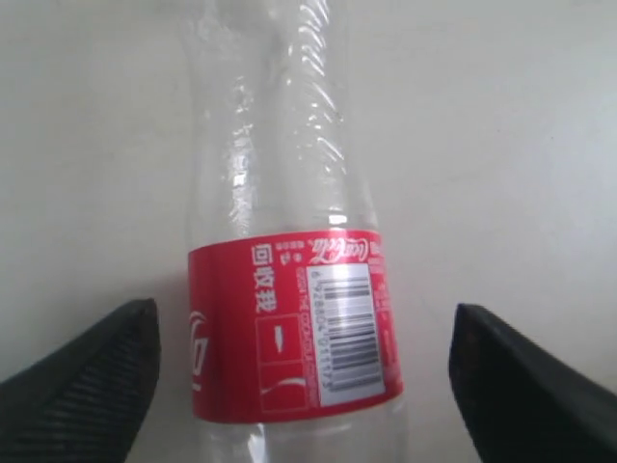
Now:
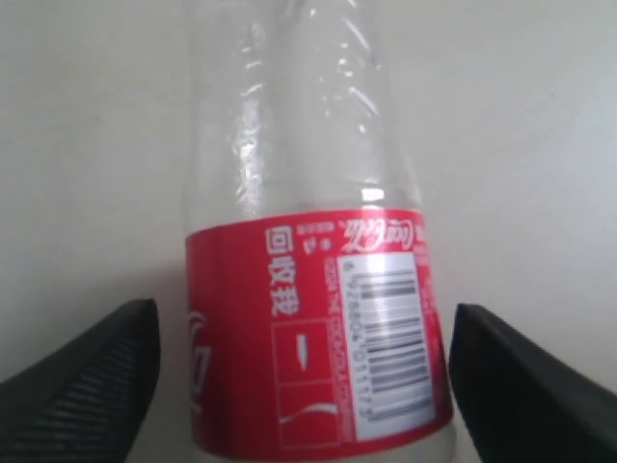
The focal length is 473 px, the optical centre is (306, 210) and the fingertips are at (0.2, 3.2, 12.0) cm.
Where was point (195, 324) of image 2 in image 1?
[195, 321]
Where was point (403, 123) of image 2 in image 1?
[364, 163]
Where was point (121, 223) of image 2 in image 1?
[134, 239]
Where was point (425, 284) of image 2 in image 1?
[378, 288]
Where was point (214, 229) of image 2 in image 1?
[211, 246]
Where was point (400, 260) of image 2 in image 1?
[357, 270]
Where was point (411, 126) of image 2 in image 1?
[370, 165]
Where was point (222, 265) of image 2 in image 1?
[217, 274]
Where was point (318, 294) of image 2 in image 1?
[292, 295]
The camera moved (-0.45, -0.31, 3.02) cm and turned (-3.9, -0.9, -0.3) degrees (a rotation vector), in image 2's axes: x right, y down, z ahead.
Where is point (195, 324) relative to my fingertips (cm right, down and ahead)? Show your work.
In image 1: (195, 321)
Lens distortion: small
With the camera's turn undone = (195, 321) rotated by (3.9, 0.9, 0.3) degrees = (204, 287)
Disparity in y = 287 - 324 = -37 px
Pixels from centre = 287 - 210 = 77 px
Depth = (focal length * move down - pixels from centre * move ahead) / disparity = (473 * (-0.31) - 77 * 3.02) / (-37) = (-146.63 - 232.54) / (-37) = -379.17 / (-37) = 10.2 cm
Right of the camera = (x - centre x) * depth / focal length = (195 - 306) * 10.2 / 473 = -2.4 cm
Down from the camera = (y - centre y) * depth / focal length = (324 - 210) * 10.2 / 473 = 2.5 cm
From the fingertips = (right, down, depth) - fingertips = (-2.4, 2.5, 10.2) - (0.2, 3.2, 12.0) = (-2.6, -0.7, -1.8) cm
Would closing now pinch that exact spot? maybe
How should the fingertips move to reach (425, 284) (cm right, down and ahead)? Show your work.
In image 1: (378, 288)
Lens distortion: small
With the camera's turn undone = (378, 288) rotated by (3.9, 0.9, 0.3) degrees = (385, 256)
Disparity in x = 385 - 425 = -40 px
Pixels from centre = 385 - 306 = 79 px
Depth = (focal length * move right - pixels from centre * move ahead) / disparity = (473 * (-0.45) - 79 * 3.02) / (-40) = (-212.85 - 238.58) / (-40) = -451.43 / (-40) = 11.3 cm
Right of the camera = (x - centre x) * depth / focal length = (425 - 306) * 11.3 / 473 = 2.8 cm
Down from the camera = (y - centre y) * depth / focal length = (284 - 210) * 11.3 / 473 = 1.8 cm
From the fingertips = (right, down, depth) - fingertips = (2.8, 1.8, 11.3) - (0.2, 3.2, 12.0) = (2.6, -1.4, -0.7) cm
Would closing now pinch that exact spot? maybe
